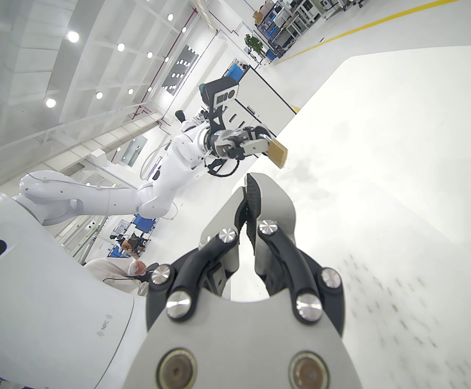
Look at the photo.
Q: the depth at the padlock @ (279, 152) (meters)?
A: 0.29 m
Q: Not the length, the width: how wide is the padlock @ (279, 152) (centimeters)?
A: 4 cm
